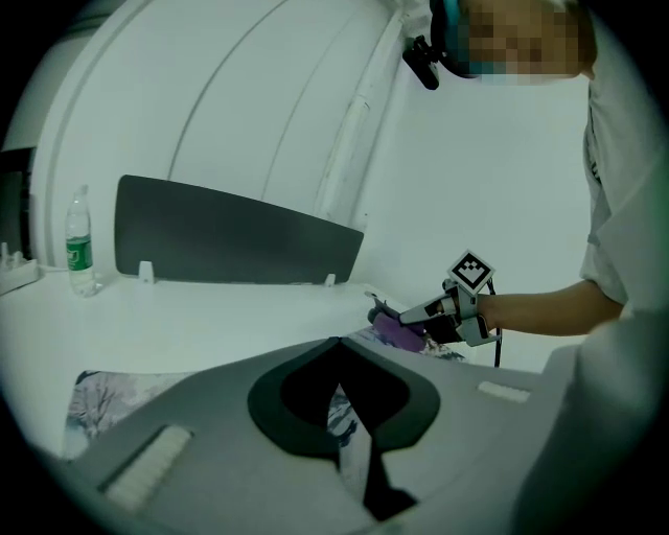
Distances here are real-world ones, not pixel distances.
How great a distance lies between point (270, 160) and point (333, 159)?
0.228 meters

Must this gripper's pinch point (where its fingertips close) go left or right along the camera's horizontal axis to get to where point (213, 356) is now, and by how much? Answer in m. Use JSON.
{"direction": "left", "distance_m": 0.208}

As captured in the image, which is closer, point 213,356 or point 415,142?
point 213,356

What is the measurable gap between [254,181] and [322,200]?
0.796ft

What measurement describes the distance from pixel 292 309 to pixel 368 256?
578 mm

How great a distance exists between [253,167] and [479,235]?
2.965ft

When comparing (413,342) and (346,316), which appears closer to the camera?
(413,342)

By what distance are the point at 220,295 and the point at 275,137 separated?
52.4 cm

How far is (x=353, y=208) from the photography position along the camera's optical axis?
722 millimetres

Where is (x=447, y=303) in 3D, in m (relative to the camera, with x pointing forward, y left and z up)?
(0.238, -0.193, -0.070)

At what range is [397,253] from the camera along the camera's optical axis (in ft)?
2.520

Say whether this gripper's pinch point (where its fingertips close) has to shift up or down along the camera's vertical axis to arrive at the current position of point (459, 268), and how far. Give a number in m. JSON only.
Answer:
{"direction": "up", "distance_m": 0.046}

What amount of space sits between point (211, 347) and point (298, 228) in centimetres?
37.8

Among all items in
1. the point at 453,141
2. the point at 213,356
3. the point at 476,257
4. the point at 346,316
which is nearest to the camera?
the point at 213,356

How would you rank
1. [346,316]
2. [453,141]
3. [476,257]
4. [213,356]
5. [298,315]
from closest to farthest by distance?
1. [213,356]
2. [476,257]
3. [298,315]
4. [346,316]
5. [453,141]

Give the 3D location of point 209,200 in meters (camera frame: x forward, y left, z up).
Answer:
(0.297, 0.303, 0.151)

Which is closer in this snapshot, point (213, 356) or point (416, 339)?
point (213, 356)

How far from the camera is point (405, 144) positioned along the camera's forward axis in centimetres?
71.6

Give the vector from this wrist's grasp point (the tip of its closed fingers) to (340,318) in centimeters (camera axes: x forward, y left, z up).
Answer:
(33.2, 0.0, -10.6)

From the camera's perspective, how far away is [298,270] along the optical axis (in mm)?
533

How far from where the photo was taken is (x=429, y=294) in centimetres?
66.7

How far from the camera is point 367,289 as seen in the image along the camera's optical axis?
2.471 ft

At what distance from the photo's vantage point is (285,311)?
1.275 feet

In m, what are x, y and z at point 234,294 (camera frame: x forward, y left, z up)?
(0.379, 0.280, -0.083)

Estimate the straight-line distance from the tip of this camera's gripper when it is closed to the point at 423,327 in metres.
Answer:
0.236

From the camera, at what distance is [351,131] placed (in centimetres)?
48.7

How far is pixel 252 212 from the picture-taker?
1.225 feet
